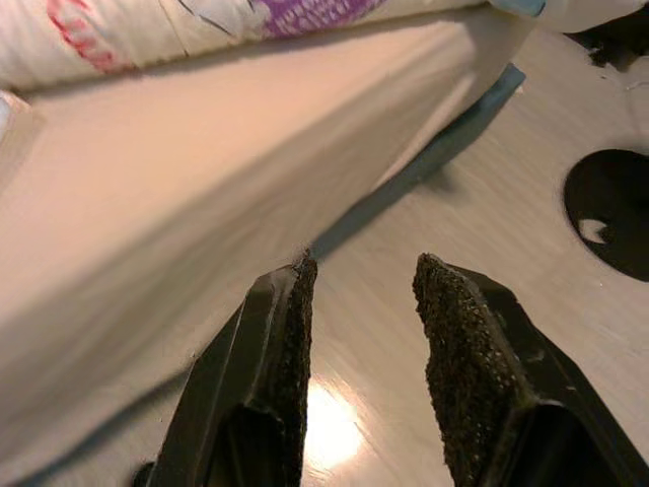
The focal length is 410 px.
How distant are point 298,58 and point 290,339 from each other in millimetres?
408

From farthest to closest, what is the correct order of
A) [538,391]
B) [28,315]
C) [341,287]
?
[341,287] → [28,315] → [538,391]

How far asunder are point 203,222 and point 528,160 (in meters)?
0.785

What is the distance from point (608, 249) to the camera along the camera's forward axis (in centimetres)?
85.4

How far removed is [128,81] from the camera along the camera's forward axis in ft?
1.273

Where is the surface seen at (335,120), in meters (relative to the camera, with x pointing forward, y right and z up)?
(0.456, 0.011, 0.131)

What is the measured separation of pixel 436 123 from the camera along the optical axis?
62.6 centimetres

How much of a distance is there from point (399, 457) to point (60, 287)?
0.578 m

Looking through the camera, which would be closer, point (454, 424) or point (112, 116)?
point (454, 424)

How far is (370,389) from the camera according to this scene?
28.19 inches

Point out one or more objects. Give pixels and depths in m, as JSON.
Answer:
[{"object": "floor", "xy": [487, 214], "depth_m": 0.863}]

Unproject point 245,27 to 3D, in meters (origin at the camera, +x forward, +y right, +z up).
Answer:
(0.415, -0.080, 0.214)

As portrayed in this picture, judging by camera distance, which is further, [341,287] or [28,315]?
[341,287]

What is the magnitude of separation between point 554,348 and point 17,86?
45.4 cm

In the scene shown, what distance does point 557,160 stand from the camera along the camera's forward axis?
3.011ft

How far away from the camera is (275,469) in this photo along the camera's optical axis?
0.213 ft

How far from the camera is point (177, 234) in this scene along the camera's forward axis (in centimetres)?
38.4

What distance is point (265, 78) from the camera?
410 millimetres
